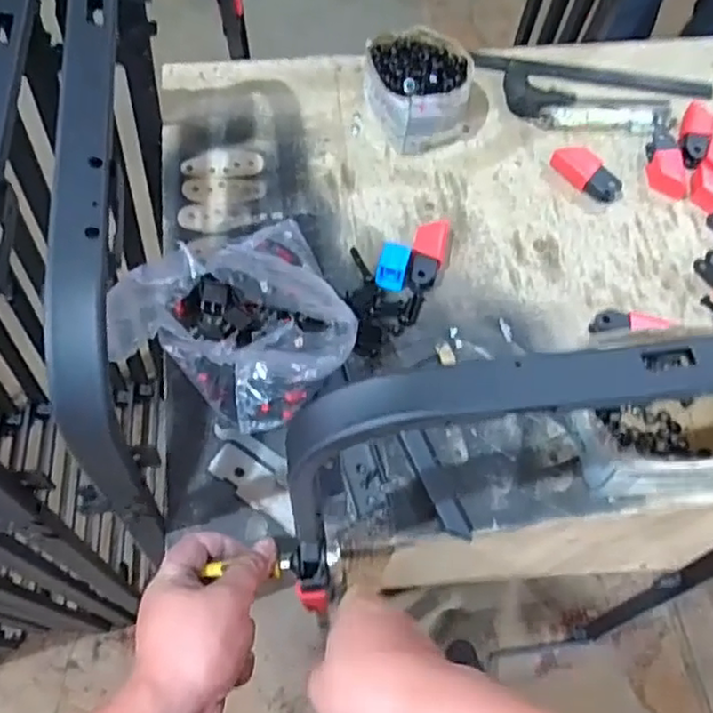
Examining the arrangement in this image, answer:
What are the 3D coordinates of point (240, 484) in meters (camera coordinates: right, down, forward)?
(-0.109, 0.121, 0.633)

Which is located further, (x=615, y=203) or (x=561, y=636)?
(x=561, y=636)

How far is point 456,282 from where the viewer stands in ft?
2.461

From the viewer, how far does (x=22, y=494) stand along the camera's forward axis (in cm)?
45.6

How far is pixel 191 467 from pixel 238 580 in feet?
0.735

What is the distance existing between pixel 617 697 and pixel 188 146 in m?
1.207

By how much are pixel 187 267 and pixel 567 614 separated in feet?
3.610

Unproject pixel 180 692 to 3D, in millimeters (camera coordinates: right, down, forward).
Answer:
(-100, 191, 383)

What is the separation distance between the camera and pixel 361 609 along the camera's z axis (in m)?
0.453

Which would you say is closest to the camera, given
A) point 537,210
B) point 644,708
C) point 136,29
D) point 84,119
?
point 84,119

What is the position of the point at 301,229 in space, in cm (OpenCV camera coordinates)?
(-6.2, -14.3, 76.3)

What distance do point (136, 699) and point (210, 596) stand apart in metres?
0.068

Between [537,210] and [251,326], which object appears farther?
[537,210]

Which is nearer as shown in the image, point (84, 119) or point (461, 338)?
point (84, 119)

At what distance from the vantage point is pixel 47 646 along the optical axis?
1268 millimetres

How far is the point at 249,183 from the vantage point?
0.794 m

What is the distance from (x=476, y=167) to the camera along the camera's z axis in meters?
0.829

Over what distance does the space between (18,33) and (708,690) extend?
58.72 inches

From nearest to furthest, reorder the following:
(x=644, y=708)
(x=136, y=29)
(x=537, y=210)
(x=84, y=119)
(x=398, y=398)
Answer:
(x=398, y=398) < (x=84, y=119) < (x=136, y=29) < (x=537, y=210) < (x=644, y=708)

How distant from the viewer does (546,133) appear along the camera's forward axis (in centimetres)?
85.8

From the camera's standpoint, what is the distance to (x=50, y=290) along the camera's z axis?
361 millimetres

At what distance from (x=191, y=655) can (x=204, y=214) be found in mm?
511

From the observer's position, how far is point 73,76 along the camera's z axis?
1.426 ft
